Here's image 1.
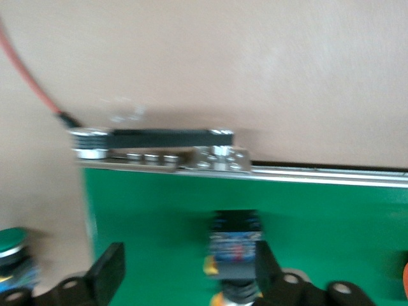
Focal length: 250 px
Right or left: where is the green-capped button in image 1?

left

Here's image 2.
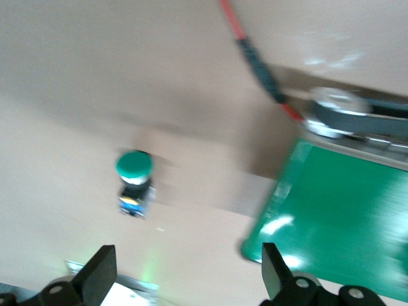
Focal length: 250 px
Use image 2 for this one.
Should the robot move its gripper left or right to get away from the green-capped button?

right

